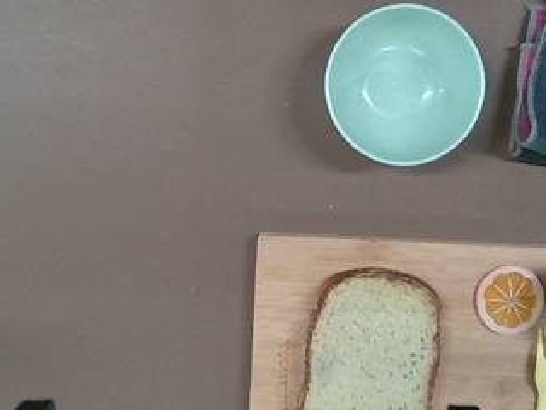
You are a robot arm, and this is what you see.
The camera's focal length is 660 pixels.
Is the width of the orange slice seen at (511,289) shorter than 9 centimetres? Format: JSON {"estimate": true}
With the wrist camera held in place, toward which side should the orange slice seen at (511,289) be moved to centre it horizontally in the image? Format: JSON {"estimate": "left"}
